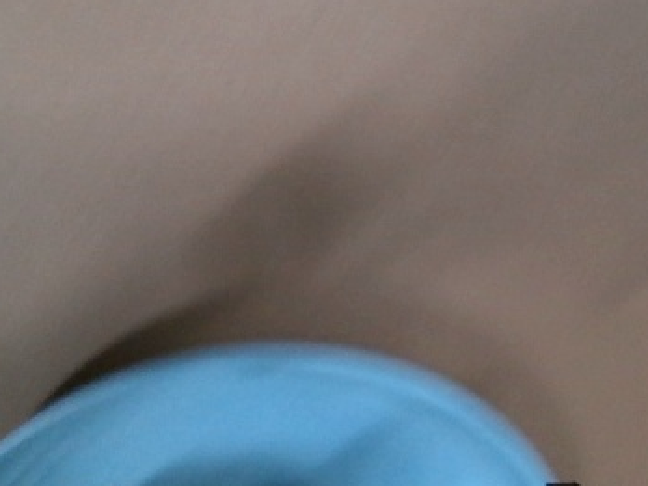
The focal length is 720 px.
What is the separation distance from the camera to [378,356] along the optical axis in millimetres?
217

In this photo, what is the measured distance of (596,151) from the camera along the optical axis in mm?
205

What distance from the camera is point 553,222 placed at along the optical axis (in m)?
0.211

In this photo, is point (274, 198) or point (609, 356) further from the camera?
point (609, 356)

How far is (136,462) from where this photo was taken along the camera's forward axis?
0.212 metres

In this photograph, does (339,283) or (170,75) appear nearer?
(170,75)

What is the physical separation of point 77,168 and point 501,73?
0.118 meters

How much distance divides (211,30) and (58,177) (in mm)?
56

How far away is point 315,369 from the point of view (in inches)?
8.19

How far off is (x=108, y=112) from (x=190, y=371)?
0.073m

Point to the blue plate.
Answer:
[341,473]

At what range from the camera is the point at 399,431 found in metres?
0.214

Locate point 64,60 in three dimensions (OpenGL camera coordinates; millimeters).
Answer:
(-66, 46, -188)

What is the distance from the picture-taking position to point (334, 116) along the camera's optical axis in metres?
0.197

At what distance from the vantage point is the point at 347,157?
20.0 cm

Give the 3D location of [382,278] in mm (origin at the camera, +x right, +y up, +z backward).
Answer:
(18, -10, -212)

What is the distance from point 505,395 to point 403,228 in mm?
66
